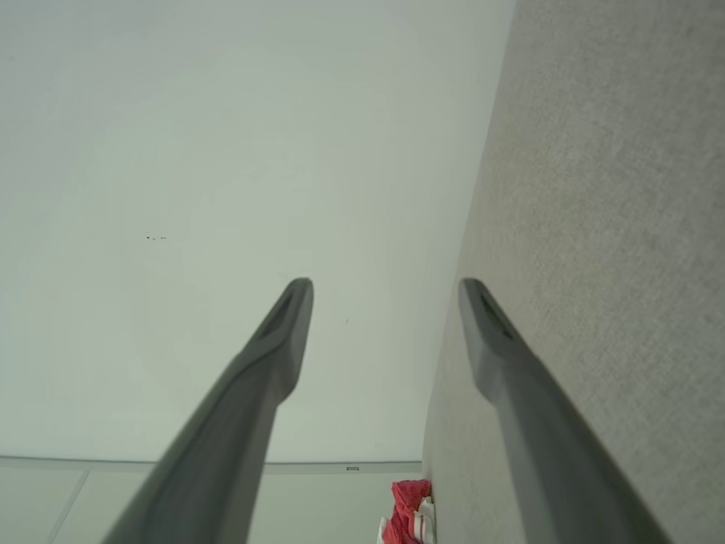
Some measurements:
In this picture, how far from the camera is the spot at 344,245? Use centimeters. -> The depth is 68.4 centimeters.
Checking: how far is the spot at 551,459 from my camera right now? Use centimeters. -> Somewhere near 5.8 centimeters.
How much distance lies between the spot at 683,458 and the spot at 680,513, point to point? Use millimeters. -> Around 24 millimeters, point to point.
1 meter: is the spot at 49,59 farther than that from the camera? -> no
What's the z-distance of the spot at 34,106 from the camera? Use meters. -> I'd say 0.548 meters.
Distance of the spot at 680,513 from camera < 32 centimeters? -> yes
